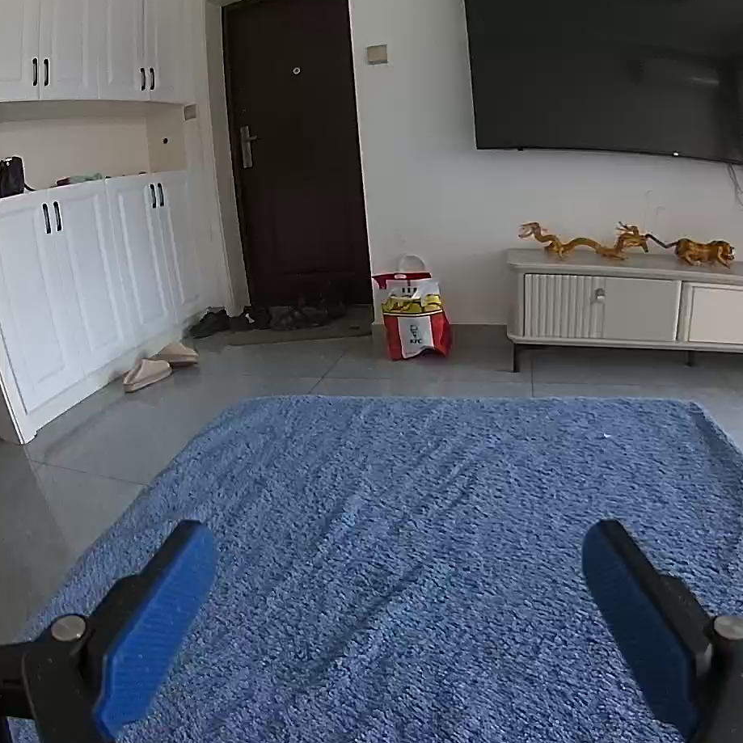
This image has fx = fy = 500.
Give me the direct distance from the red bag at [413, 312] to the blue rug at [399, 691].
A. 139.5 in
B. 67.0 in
B. 67.0 in
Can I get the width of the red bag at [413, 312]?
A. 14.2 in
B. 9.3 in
B. 9.3 in
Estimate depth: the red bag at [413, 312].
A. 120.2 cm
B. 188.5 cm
B. 188.5 cm
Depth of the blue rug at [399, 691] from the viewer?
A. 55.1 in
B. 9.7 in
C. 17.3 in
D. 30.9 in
B. 9.7 in
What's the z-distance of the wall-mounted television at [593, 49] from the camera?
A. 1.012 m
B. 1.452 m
B. 1.452 m
